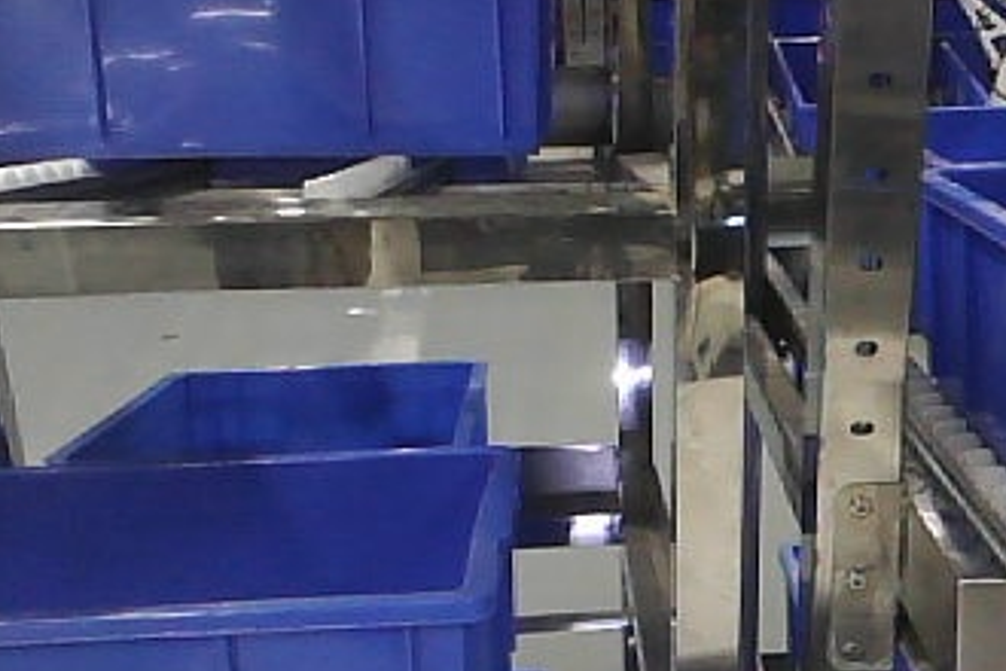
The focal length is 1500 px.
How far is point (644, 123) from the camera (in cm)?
143.6
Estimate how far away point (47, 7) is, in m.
1.096
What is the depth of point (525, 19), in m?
1.138
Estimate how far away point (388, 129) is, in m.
1.132
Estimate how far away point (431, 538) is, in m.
1.169
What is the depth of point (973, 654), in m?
0.758
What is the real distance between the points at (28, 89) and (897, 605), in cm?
74.4
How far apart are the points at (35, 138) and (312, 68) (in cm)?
21.5
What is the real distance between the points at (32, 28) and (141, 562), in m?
0.406
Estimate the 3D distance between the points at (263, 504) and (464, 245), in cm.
47.7
